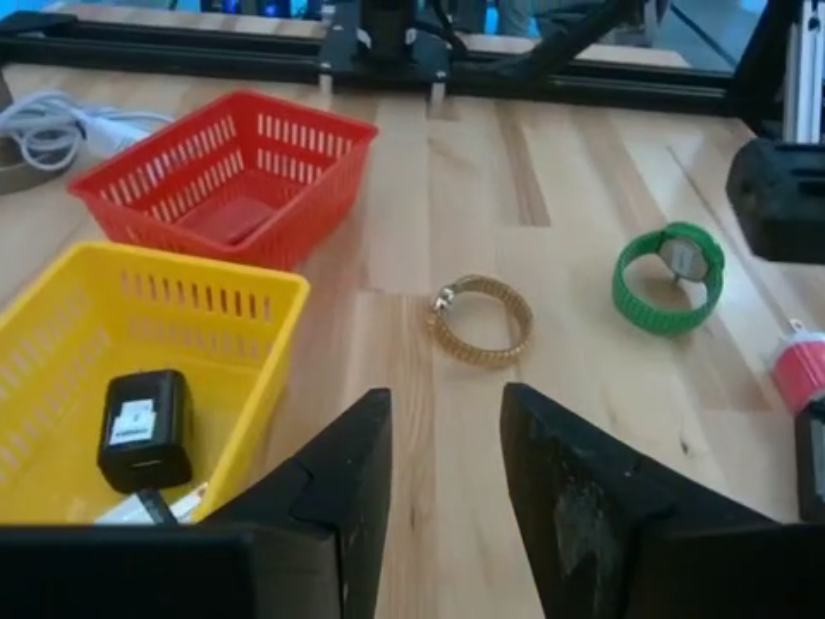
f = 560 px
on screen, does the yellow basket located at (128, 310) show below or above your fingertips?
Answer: Above
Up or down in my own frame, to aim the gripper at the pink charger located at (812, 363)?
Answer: Down
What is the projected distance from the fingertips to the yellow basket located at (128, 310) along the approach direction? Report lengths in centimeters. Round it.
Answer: 16 cm
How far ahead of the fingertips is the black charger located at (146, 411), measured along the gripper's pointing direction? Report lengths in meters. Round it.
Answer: 0.10 m
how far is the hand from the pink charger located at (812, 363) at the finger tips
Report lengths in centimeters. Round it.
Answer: 26 cm
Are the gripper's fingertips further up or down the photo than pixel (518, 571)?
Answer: Up
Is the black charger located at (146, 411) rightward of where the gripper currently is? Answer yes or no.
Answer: No
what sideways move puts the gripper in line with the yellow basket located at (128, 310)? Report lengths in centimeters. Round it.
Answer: 14 cm left
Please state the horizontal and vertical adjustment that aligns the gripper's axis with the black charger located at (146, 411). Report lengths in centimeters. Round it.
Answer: 11 cm left; 6 cm down
